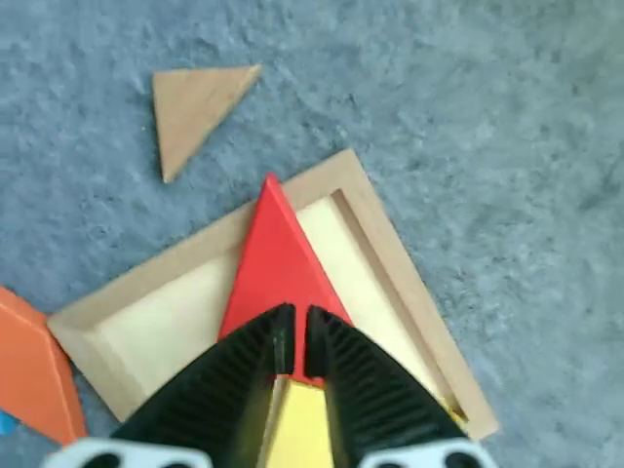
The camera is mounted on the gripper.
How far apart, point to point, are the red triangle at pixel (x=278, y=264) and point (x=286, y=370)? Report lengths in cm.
3.7 cm
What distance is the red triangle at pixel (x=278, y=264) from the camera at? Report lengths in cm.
14.1 cm
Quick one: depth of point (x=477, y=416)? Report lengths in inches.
6.5 in
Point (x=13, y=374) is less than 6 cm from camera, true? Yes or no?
No
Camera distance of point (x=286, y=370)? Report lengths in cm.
11.5 cm
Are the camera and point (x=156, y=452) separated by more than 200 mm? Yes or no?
No
